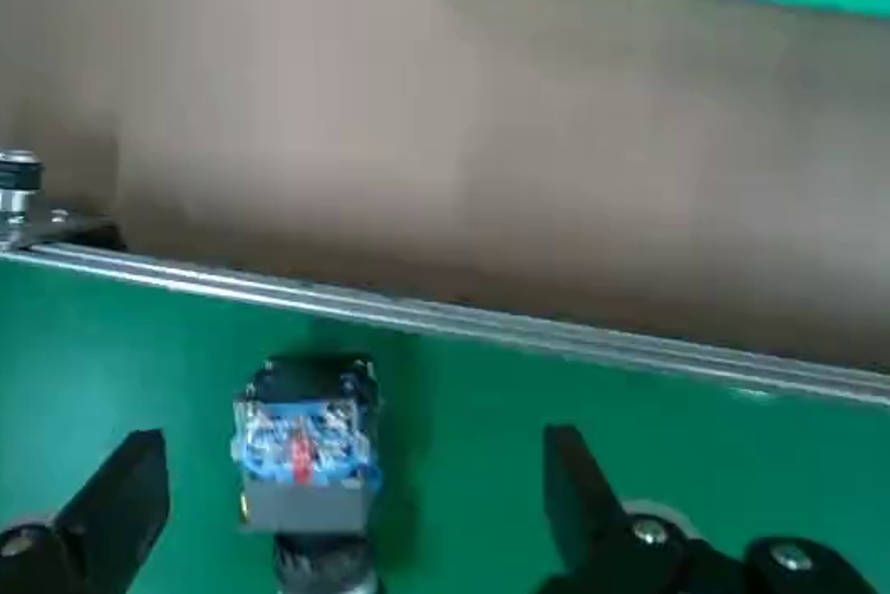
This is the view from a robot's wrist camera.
**up or down, end-effector frame, gripper line to the green conveyor at (528, 437), how far
Answer in cm.**
down by 2.2 centimetres

**What side-to-side motion aligns the claw with the green conveyor at (528, 437) (cm)?**
right by 4.9 centimetres

**What depth does the camera see the green conveyor at (528, 437) at (cm)?**
20.0 centimetres

